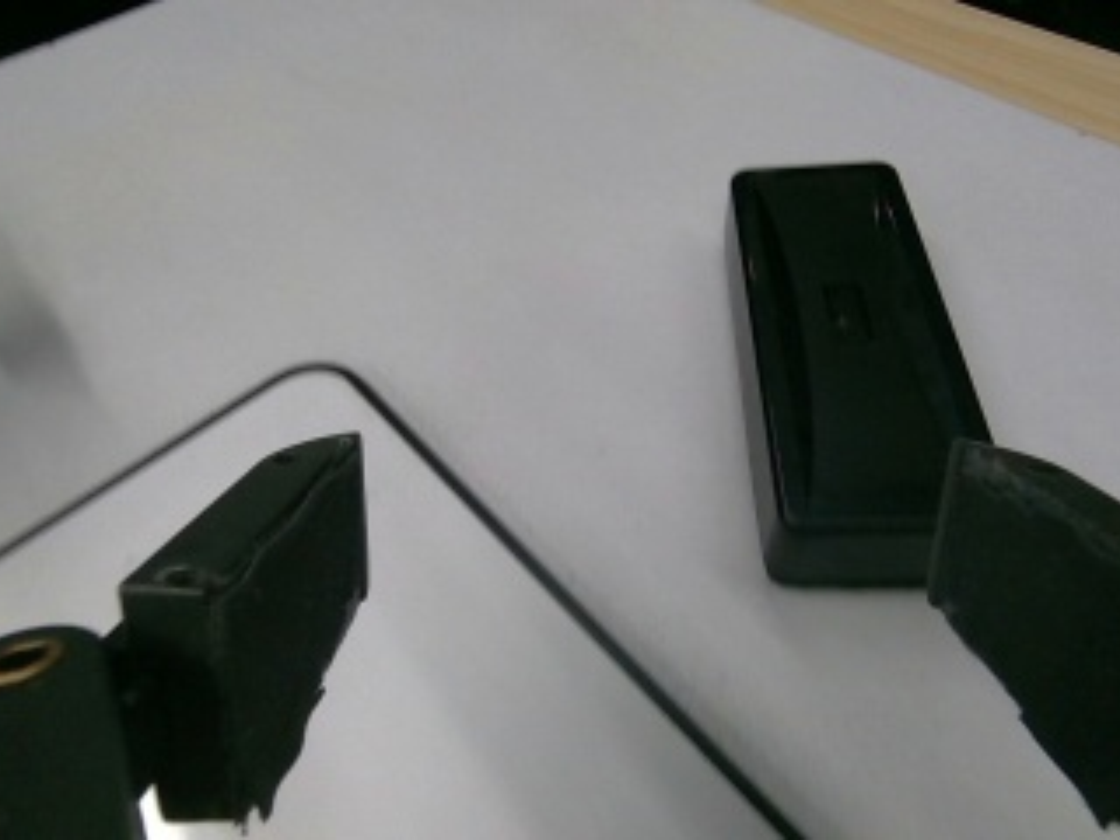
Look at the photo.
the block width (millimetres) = 51
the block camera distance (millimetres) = 182
